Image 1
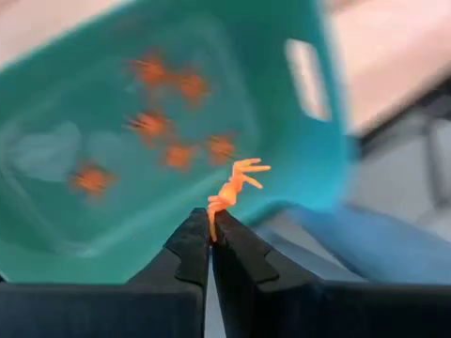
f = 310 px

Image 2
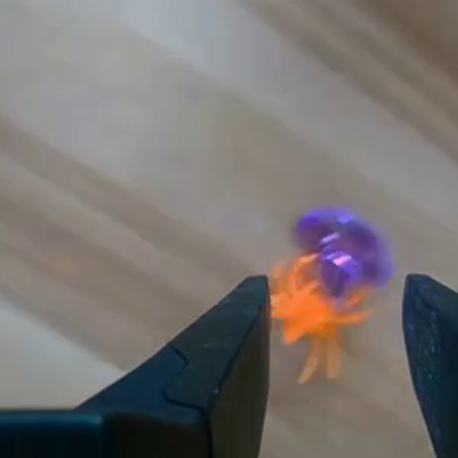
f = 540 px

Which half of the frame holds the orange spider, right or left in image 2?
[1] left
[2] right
2
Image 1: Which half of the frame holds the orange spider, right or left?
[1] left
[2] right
1
